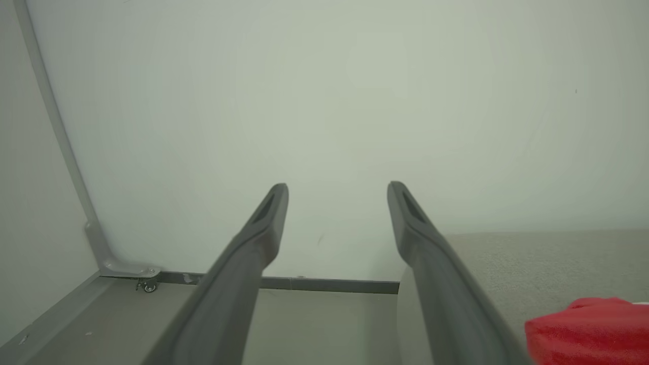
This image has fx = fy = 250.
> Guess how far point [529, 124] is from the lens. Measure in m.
It's roughly 0.543 m from the lens.
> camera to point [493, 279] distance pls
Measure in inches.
Roughly 14.1 in from the viewpoint.
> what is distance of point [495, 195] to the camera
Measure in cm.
Roughly 62.5 cm.
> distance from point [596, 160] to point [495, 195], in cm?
Somewhere around 22.3 cm.
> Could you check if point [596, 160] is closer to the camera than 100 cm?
Yes
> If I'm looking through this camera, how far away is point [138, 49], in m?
Looks like 0.602 m.
